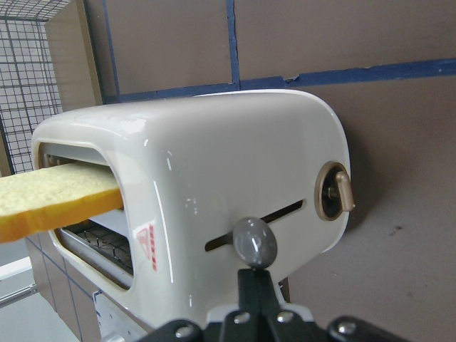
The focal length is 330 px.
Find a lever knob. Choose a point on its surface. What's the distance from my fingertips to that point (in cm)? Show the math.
Where the fingertips would meet: pixel (254, 292), depth ≈ 16.0 cm
Lever knob: pixel (255, 242), depth ≈ 15.2 cm
Ahead = object depth - fingertip depth = 15.2 - 16.0 = -0.8 cm
Right of the fingertips ≈ 0.0 cm
Down from the fingertips ≈ -2.6 cm
Distance = √(ahead² + right² + down²) = √((-0.8)² + 0.0² + (-2.6)²) = 2.7 cm
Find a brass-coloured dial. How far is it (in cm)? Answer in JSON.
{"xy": [335, 201], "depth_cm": 21.7}
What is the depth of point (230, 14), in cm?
30.2
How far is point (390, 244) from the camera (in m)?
0.244
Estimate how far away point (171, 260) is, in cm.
15.4
